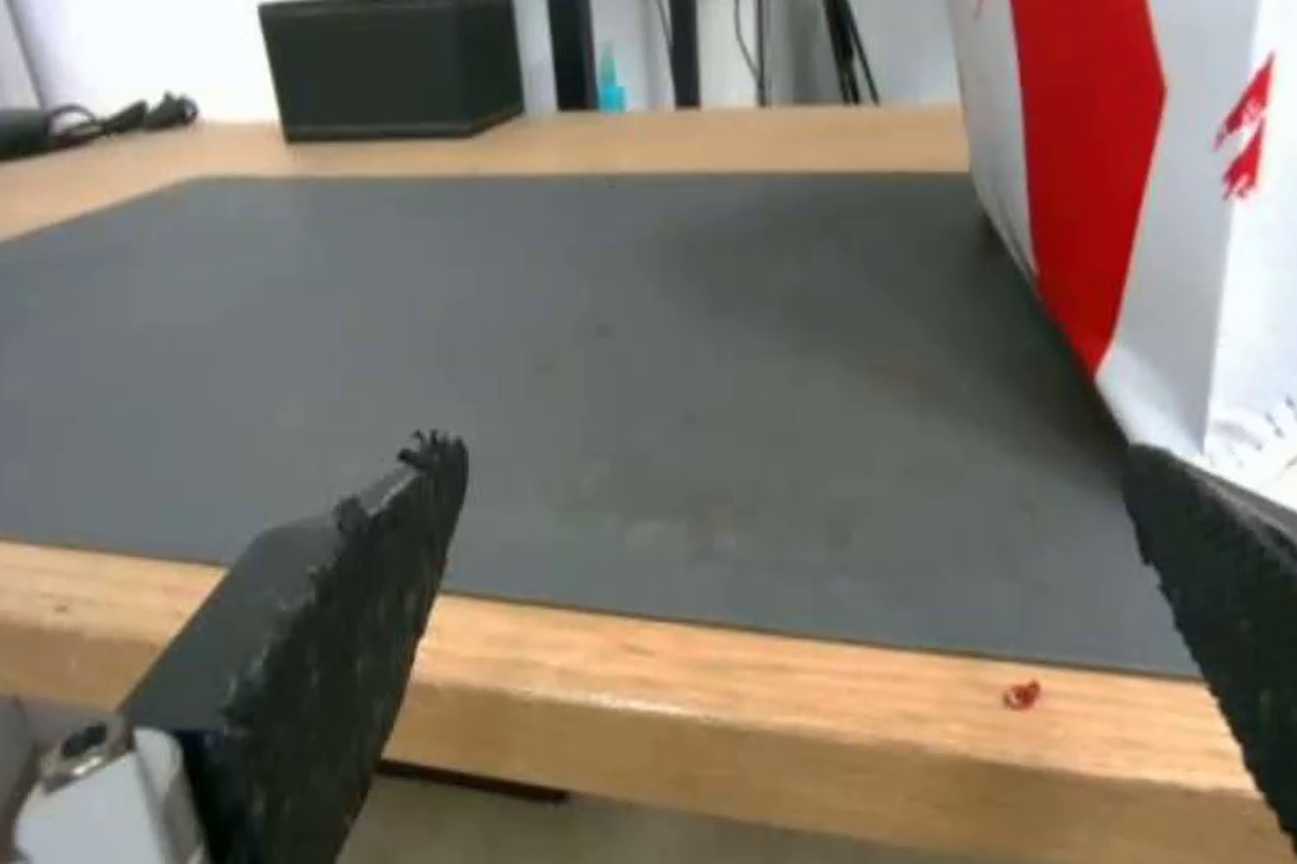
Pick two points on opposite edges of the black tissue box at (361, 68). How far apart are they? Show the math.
True size ~ 23.0 cm
Endpoints: (271, 75), (518, 56)
Size in pixels = sqrt((518 - 271)**2 + (75 - 56)**2) = 248 px
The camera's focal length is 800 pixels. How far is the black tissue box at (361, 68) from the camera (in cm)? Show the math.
Depth = focal length * true size / size in pixels = 800 * 23.0 / 248 = 74.2 cm
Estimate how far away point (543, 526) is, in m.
0.24
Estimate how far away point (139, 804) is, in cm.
6.4
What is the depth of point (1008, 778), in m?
0.17
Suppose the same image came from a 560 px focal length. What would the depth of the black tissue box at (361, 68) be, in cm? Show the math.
Depth = focal length * true size / size in pixels = 560 * 23.0 / 248 = 51.9 cm
